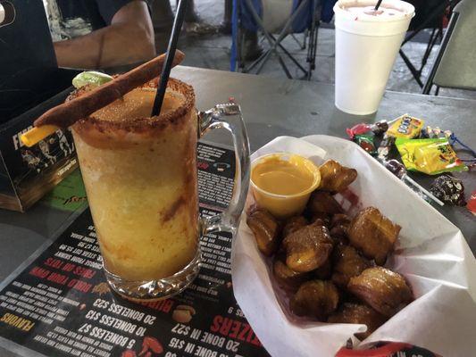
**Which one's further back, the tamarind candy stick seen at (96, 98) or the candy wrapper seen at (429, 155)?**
Comparing how far the tamarind candy stick seen at (96, 98) and the candy wrapper seen at (429, 155) are from the camera, the farther is the candy wrapper.

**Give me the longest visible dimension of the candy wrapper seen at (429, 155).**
The longest measurement of the candy wrapper seen at (429, 155) is around 83 millimetres.

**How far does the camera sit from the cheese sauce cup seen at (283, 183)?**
From where the picture was taken, the cheese sauce cup seen at (283, 183) is about 595 millimetres away.

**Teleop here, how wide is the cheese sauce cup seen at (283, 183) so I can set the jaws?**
The cheese sauce cup seen at (283, 183) measures 67 millimetres across.

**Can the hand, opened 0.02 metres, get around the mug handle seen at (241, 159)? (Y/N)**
N.

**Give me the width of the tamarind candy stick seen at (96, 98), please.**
The real-world width of the tamarind candy stick seen at (96, 98) is close to 14 millimetres.

